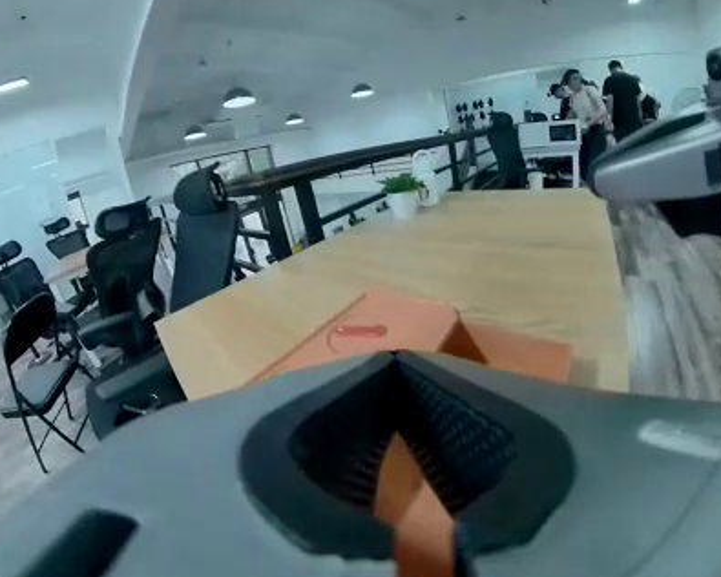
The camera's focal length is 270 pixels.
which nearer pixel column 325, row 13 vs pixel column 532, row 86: Pixel column 325, row 13
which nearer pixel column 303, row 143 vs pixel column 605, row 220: Pixel column 605, row 220
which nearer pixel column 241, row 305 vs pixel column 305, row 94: Pixel column 241, row 305
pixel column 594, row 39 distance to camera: 2.69 m
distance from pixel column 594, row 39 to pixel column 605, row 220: 6.12 m
